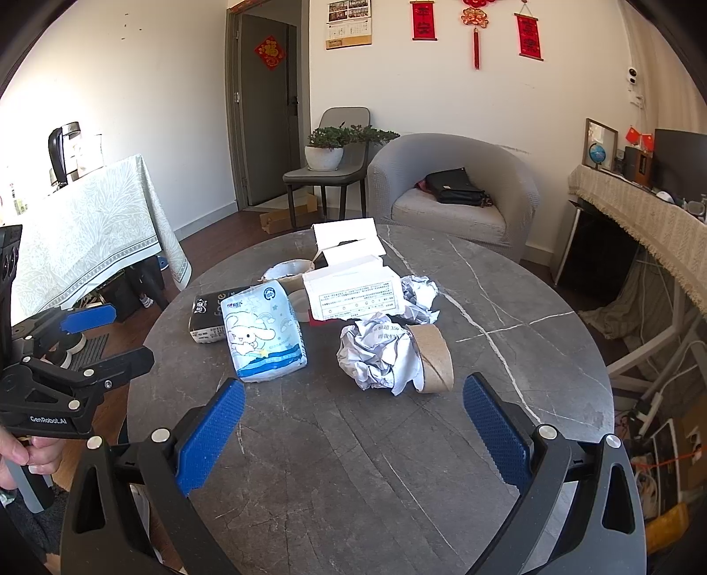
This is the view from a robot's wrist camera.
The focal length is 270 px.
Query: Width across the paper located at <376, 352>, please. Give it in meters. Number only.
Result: 0.050
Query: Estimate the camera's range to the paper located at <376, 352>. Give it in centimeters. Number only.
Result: 17.7
